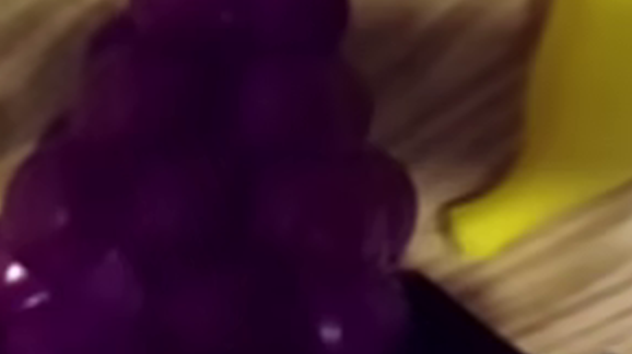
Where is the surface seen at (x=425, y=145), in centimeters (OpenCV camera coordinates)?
(2.3, -0.6, 17.3)

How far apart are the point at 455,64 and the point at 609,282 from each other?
0.06 m

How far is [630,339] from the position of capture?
0.18m

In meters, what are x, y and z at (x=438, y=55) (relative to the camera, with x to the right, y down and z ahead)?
(0.025, -0.024, 0.168)

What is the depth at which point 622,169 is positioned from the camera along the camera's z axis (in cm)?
15.1

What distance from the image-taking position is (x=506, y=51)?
0.17 meters

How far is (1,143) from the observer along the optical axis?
17.6cm

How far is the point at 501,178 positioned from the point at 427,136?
0.02 m

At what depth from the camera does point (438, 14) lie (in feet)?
0.55

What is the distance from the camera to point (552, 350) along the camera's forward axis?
0.590ft

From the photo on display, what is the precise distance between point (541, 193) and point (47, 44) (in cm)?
10.5

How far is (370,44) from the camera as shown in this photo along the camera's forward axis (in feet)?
0.55

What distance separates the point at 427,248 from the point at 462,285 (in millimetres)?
12

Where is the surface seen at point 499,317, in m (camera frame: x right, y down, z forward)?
(0.041, 0.031, 0.181)

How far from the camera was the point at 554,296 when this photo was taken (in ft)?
0.58

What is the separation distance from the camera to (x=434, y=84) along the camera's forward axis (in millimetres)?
170
